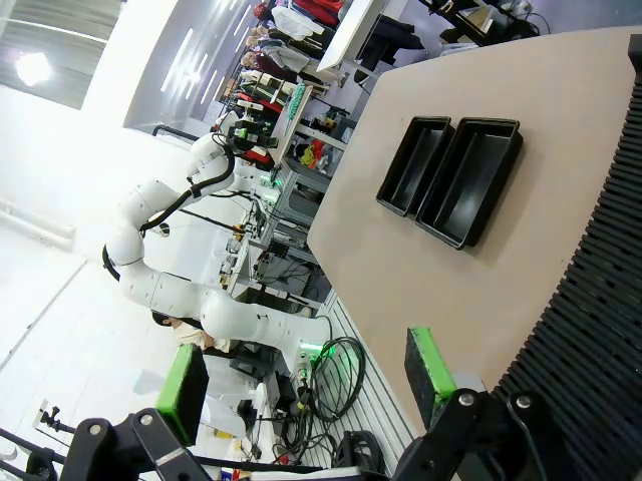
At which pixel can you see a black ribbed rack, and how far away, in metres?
(602,302), 0.250 metres

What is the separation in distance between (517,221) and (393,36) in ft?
8.230

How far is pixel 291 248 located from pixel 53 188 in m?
3.144

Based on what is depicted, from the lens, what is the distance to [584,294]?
0.268m

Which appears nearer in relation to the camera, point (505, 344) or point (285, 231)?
point (505, 344)

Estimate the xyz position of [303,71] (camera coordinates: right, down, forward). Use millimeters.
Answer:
(-250, -2436, 4587)

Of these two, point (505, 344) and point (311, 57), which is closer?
point (505, 344)

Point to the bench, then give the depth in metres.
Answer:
(401, 291), 0.591 metres

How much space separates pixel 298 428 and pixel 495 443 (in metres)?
1.078

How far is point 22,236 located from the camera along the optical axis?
3.440 metres

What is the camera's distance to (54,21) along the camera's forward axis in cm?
283.7

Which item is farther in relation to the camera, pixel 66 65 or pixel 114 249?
pixel 66 65

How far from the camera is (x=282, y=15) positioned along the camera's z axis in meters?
3.478

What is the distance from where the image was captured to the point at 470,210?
0.489 meters

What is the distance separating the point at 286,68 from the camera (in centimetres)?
474.1

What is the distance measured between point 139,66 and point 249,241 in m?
2.469

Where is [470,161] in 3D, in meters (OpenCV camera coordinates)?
(0.231, -0.134, 0.519)

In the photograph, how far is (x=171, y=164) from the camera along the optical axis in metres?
3.876

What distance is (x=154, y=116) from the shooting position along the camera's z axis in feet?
14.711
